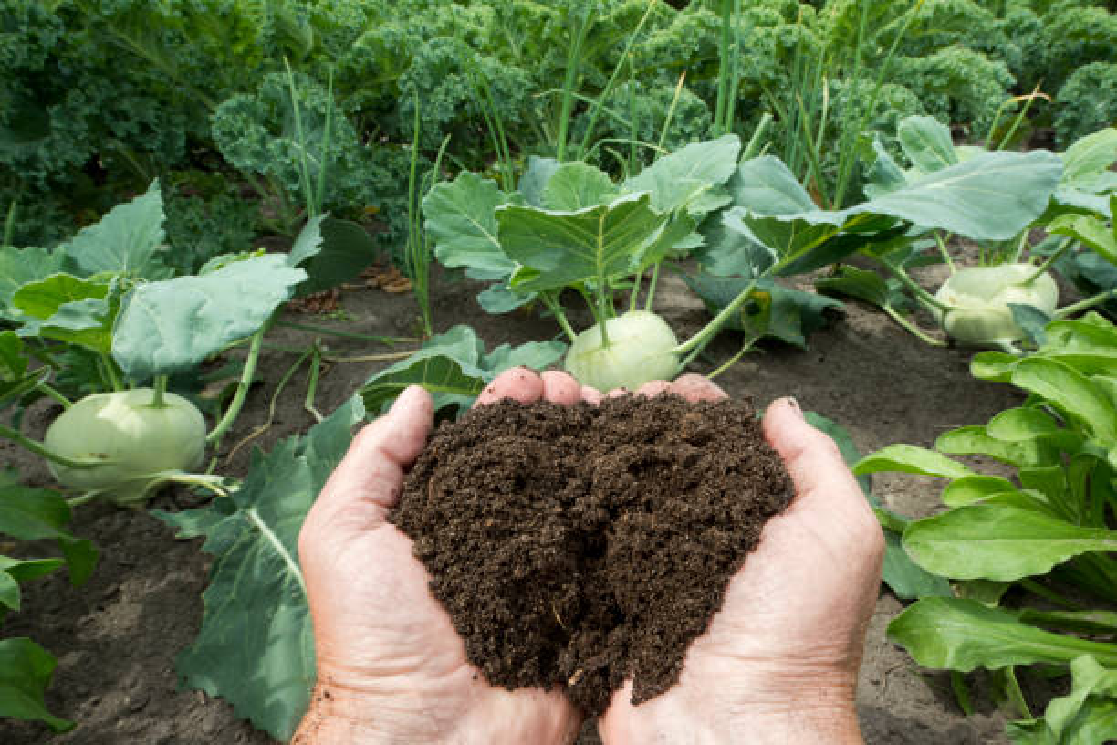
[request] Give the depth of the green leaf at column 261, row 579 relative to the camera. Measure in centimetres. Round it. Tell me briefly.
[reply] It's 50 centimetres away.
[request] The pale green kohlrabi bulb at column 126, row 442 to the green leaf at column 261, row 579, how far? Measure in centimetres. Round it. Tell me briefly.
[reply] Close to 15 centimetres.
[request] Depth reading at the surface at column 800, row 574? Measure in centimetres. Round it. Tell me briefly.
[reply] Estimated at 38 centimetres.
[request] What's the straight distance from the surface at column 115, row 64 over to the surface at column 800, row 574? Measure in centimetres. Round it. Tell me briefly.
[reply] Estimated: 74 centimetres.
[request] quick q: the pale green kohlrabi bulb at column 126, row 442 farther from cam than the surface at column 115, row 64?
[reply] no
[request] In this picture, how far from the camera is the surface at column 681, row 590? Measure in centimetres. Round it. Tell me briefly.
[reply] Around 40 centimetres.
